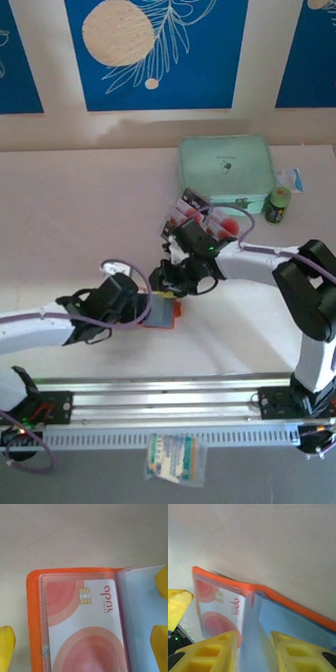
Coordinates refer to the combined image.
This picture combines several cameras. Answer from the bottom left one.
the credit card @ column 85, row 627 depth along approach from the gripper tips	10 mm
